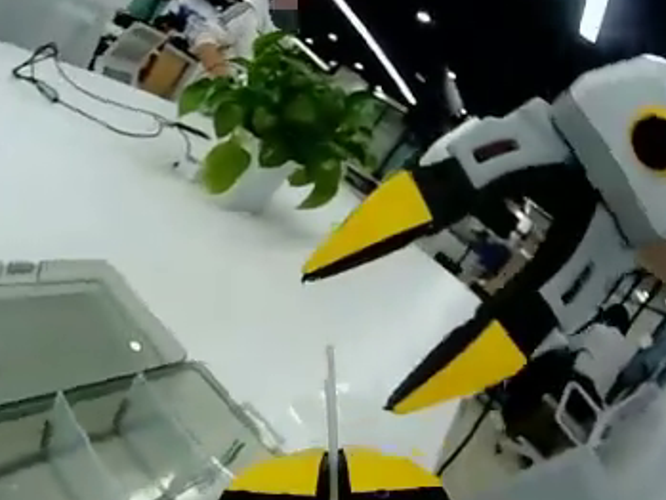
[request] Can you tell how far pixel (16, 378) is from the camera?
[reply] It's about 6.0 in away.
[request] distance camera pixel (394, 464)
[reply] It's 3.5 in away.
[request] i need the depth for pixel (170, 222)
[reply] 19.3 in.
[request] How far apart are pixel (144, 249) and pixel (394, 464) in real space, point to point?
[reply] 14.8 in
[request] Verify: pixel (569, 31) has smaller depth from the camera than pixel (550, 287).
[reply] no
